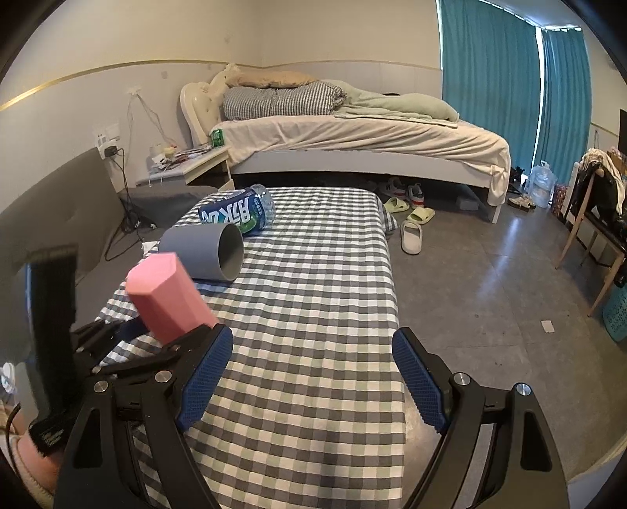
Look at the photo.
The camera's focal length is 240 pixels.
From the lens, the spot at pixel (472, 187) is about 1.6 meters away.
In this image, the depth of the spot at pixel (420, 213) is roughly 1.4 meters.
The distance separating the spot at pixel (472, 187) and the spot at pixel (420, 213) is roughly 0.7 meters.
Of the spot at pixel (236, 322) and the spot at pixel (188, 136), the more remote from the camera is the spot at pixel (188, 136).
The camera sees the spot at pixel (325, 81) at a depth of 1.5 meters.
